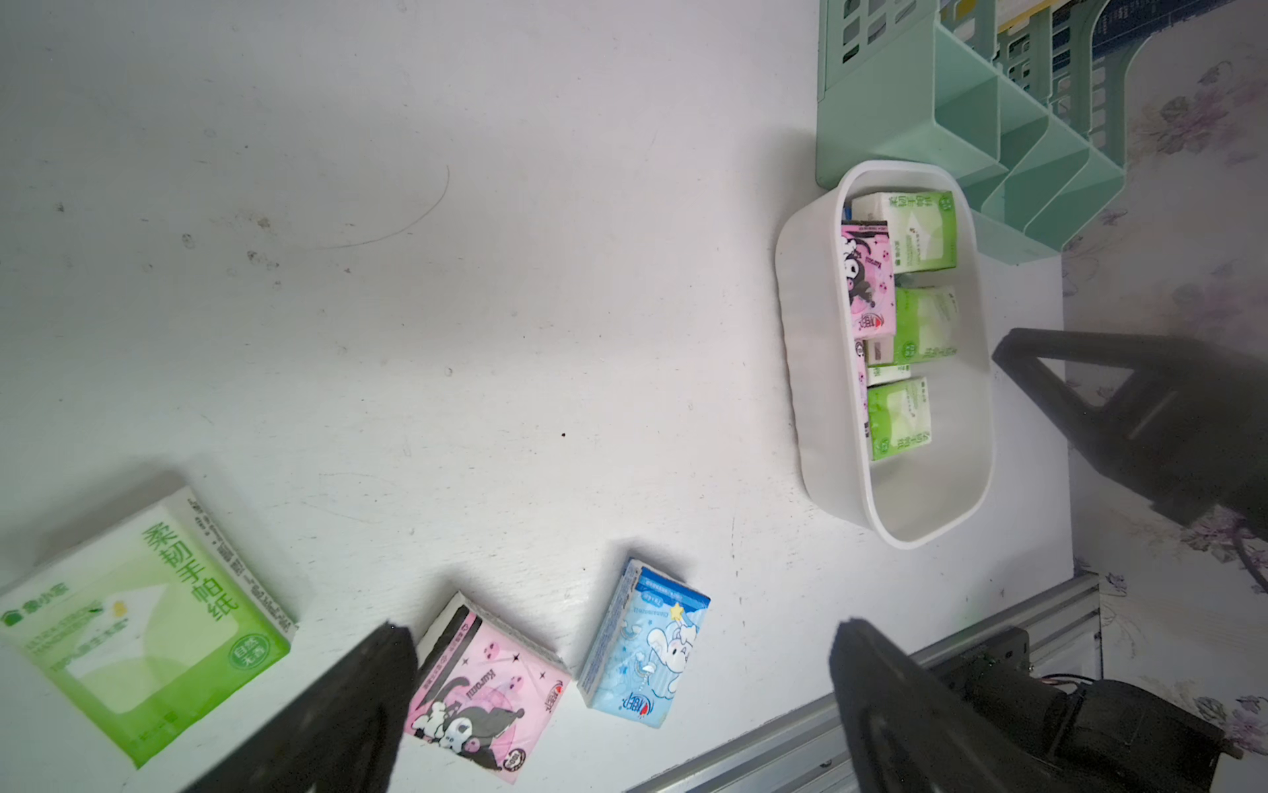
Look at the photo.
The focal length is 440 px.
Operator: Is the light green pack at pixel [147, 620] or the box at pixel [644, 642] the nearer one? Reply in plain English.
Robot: Closer: the light green pack
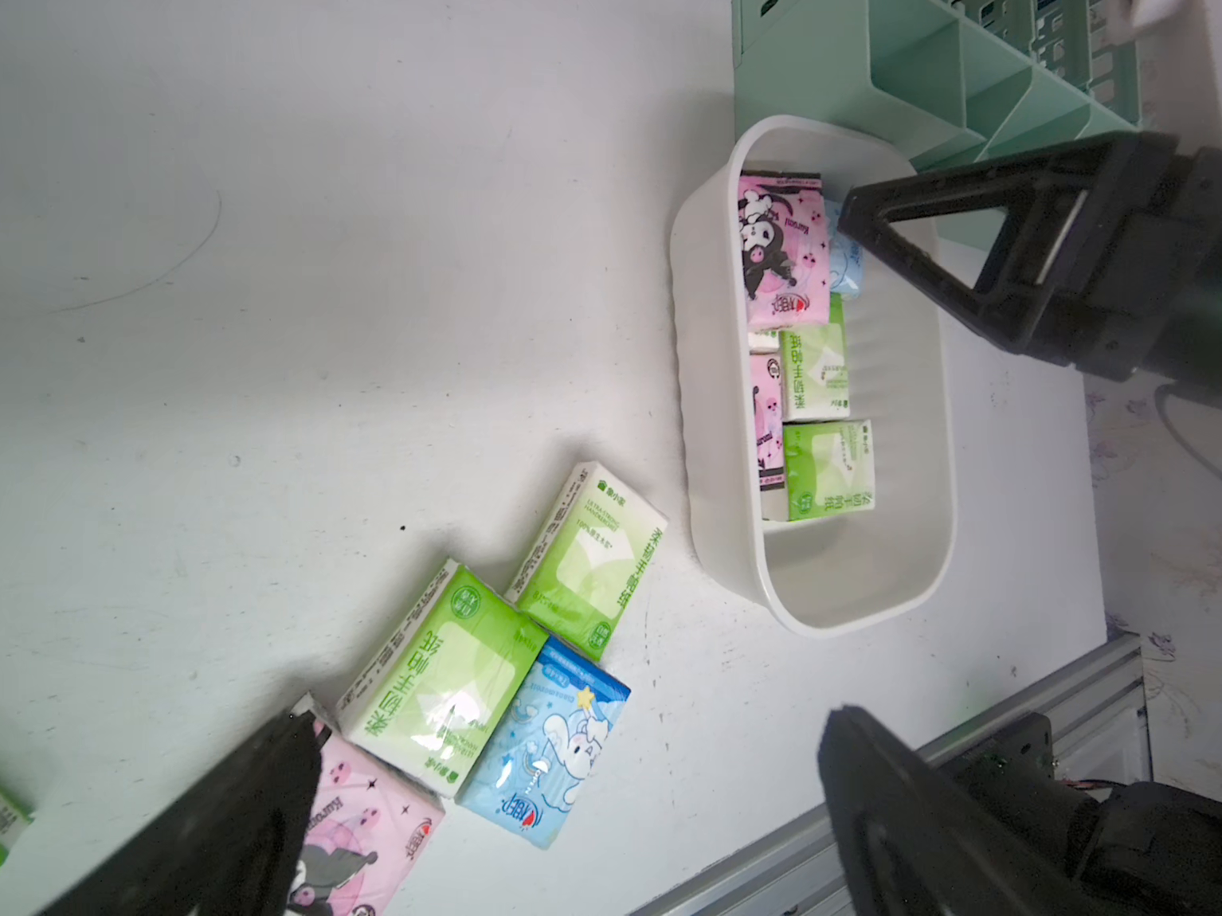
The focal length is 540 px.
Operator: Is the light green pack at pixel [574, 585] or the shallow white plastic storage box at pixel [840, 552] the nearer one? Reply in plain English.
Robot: Closer: the light green pack
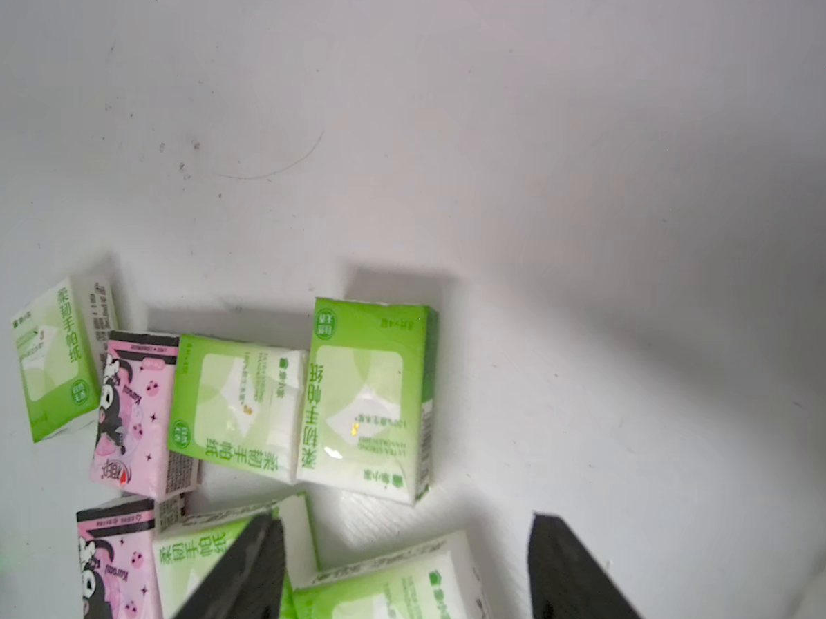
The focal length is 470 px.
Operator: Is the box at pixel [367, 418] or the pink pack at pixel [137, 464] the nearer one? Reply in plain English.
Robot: Closer: the box
